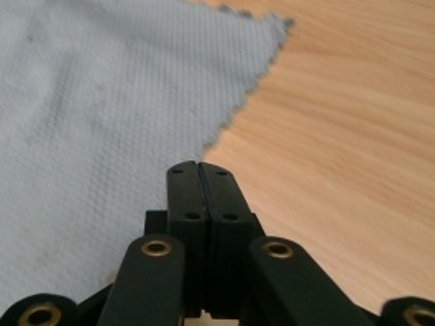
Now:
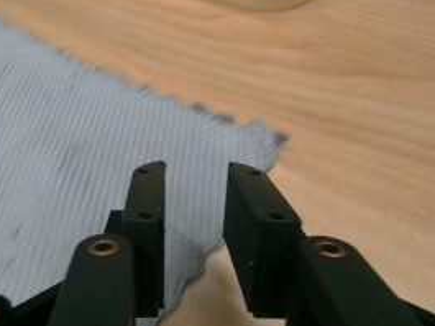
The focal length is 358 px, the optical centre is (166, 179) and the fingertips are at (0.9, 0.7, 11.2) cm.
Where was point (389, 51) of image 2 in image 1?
[329, 32]
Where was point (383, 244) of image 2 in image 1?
[298, 192]
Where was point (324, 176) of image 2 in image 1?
[255, 135]
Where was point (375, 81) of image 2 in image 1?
[312, 57]
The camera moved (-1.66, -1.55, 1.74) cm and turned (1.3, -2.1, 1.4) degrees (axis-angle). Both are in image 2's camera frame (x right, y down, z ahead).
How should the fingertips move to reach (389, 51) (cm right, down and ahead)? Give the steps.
In image 1: (329, 32)
Lens distortion: small
Without the rotation = (329, 32) rotated by (-1.3, 2.1, -1.4) degrees = (340, 35)
Shift in x = 340 − 389 = -49 px
Pixels from centre = 340 − 166 = 174 px
Depth = (focal length × move right − pixels from centre × move ahead) / shift = (358 × (-1.66) − 174 × 1.74) / (-49) = (-594.28 − 302.76) / (-49) = -897.04 / (-49) = 18.3 cm
Right of the camera = (x − centre x) × depth / focal length = (389 − 166) × 18.3 / 358 = 11.4 cm
Down from the camera = (y − centre y) × depth / focal length = (51 − 179) × 18.3 / 358 = -6.5 cm
Offset = (right, down, depth) − fingertips = (11.4, -6.5, 18.3) − (0.9, 0.7, 11.2) = (10.5, -7.2, 7.1) cm
If I closed now, would that point be between the fingertips? no
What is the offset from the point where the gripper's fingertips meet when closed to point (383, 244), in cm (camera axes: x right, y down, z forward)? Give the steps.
In image 1: (298, 192)
Lens distortion: small
Without the rotation = (298, 192) rotated by (-1.3, 2.1, -1.4) degrees = (314, 197)
Shift in x = 314 − 383 = -69 px
Pixels from centre = 314 − 166 = 148 px
Depth = (focal length × move right − pixels from centre × move ahead) / shift = (358 × (-1.66) − 148 × 1.74) / (-69) = (-594.28 − 257.52) / (-69) = -851.8 / (-69) = 12.3 cm
Right of the camera = (x − centre x) × depth / focal length = (383 − 166) × 12.3 / 358 = 7.5 cm
Down from the camera = (y − centre y) × depth / focal length = (244 − 179) × 12.3 / 358 = 2.2 cm
Offset = (right, down, depth) − fingertips = (7.5, 2.2, 12.3) − (0.9, 0.7, 11.2) = (6.6, 1.5, 1.1) cm
If I closed now, would that point be between the fingertips? no
